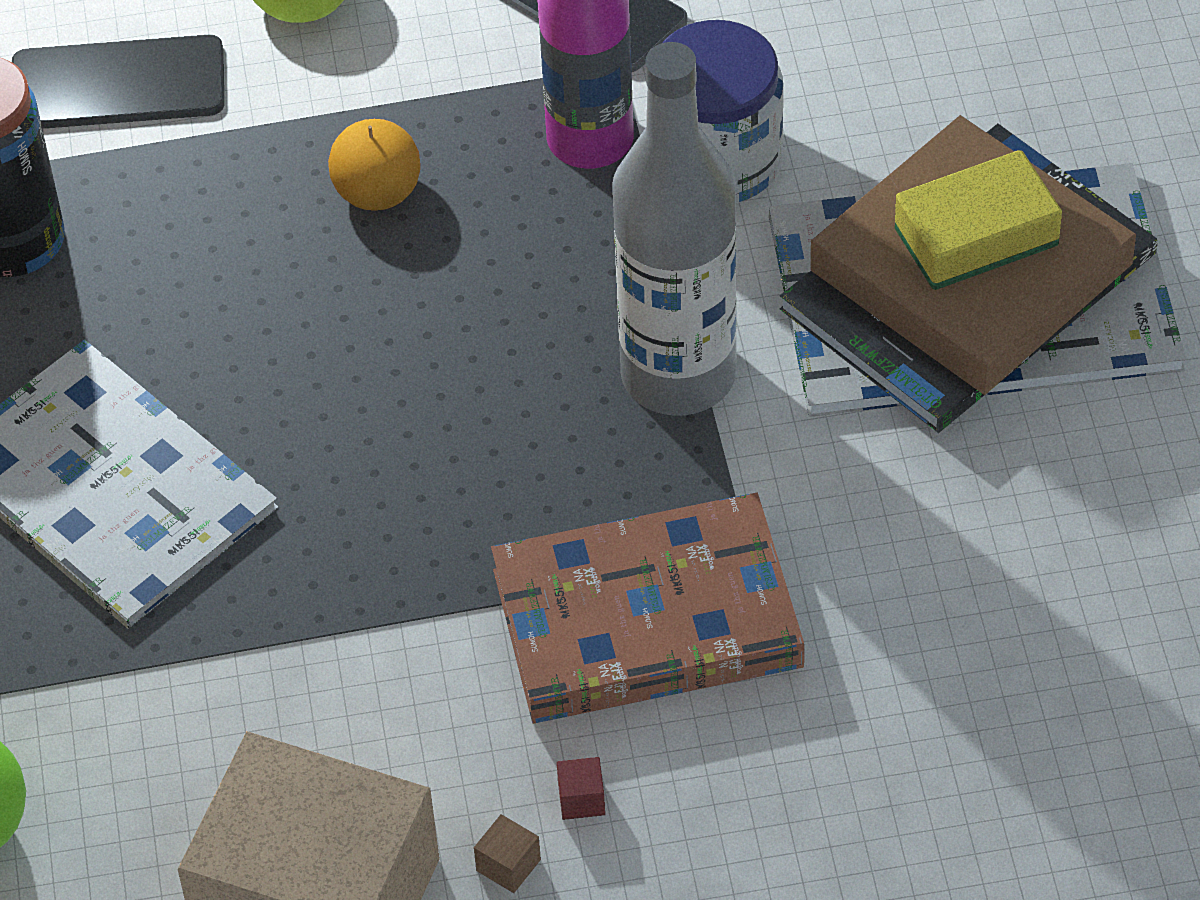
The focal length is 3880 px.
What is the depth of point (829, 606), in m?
2.432
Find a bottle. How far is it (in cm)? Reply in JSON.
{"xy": [675, 250], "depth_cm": 238.5}
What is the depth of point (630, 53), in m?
2.593
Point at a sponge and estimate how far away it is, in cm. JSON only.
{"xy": [977, 219], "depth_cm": 249.0}
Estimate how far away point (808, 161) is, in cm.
264.8
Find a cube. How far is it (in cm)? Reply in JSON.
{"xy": [580, 788], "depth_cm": 232.9}
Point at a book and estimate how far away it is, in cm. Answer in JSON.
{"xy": [647, 607], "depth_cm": 240.2}
